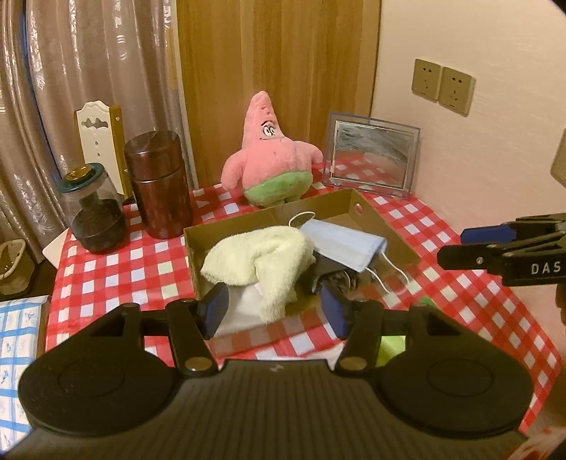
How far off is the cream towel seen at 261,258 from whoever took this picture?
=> Estimated at 35.7 cm.
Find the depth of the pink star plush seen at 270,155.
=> The camera is 50.0 cm from the pink star plush seen at 270,155.
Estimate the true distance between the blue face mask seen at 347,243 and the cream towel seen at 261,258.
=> Looks like 13.4 cm.
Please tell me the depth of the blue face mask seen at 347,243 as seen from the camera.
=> Somewhere near 39.3 cm.
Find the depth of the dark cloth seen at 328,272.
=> It's roughly 38.3 cm from the lens.
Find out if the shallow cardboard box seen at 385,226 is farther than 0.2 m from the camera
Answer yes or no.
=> yes
